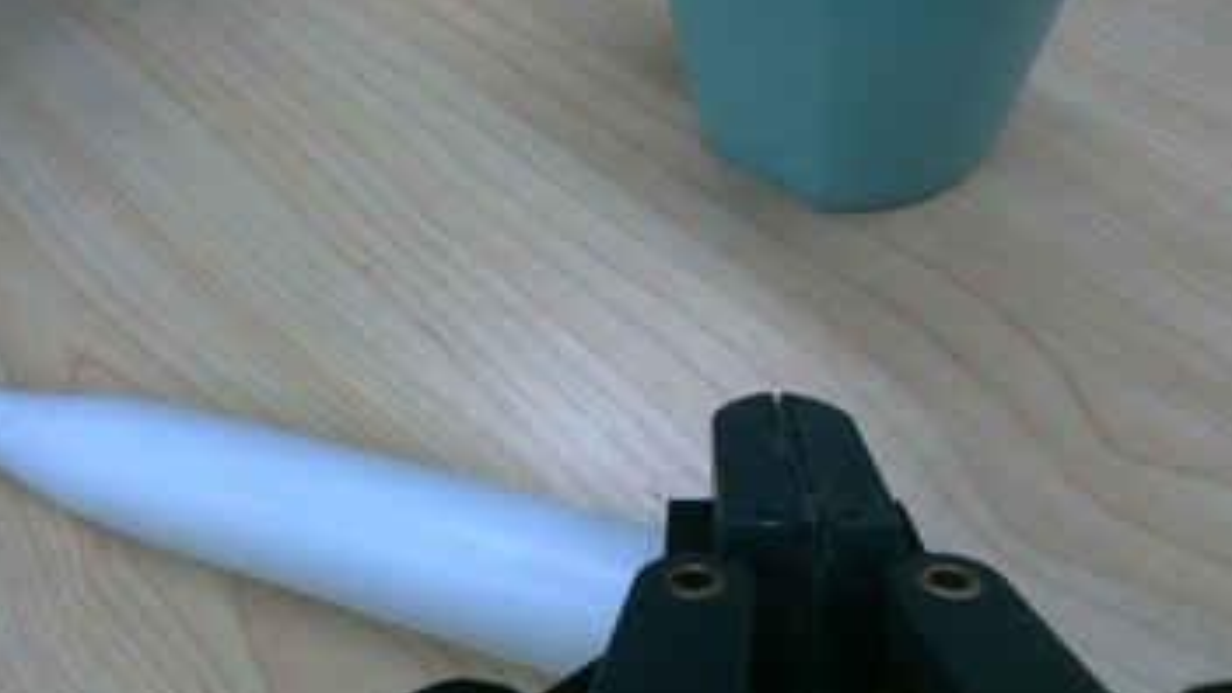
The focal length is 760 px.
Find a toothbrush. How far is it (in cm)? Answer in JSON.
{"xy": [474, 561], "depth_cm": 9.9}
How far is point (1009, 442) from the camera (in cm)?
13.6
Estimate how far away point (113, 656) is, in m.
0.131
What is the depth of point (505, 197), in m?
0.175
